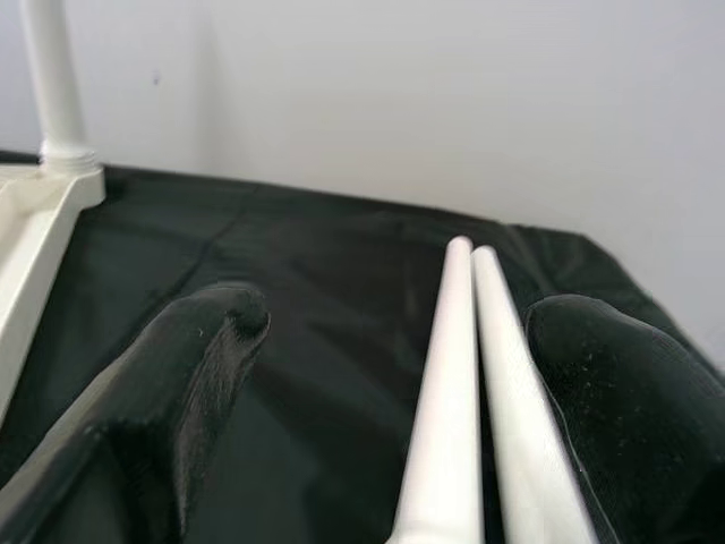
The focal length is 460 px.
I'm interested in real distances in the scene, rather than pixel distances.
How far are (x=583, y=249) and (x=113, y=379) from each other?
661mm

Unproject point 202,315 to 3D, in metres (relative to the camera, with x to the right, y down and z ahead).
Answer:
(-0.026, 0.008, 0.074)

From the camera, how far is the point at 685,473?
6.0 centimetres

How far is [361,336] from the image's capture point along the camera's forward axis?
0.38 m

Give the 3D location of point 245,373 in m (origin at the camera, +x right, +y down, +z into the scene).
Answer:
(-0.023, 0.021, 0.090)

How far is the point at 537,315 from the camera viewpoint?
9.8cm

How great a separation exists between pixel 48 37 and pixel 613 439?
55.8 cm

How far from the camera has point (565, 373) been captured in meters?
0.09

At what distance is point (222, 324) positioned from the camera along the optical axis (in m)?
0.07

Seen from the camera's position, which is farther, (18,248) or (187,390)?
(18,248)

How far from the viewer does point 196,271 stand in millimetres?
428

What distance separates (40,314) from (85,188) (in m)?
0.20

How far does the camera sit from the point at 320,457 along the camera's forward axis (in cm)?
25.7

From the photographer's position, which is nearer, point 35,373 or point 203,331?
point 203,331

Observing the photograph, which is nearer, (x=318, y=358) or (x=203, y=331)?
(x=203, y=331)

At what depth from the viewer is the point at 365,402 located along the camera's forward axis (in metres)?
0.30

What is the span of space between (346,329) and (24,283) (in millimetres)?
240

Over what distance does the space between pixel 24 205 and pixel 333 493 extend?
1.430 feet

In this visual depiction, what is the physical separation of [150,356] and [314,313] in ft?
1.09

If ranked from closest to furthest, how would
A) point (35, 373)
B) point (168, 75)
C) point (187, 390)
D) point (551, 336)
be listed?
point (187, 390) → point (551, 336) → point (35, 373) → point (168, 75)

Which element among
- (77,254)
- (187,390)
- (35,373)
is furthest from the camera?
(77,254)

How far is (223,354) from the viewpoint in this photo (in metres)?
0.07

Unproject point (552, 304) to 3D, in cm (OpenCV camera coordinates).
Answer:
(3.9, 0.8, 9.5)
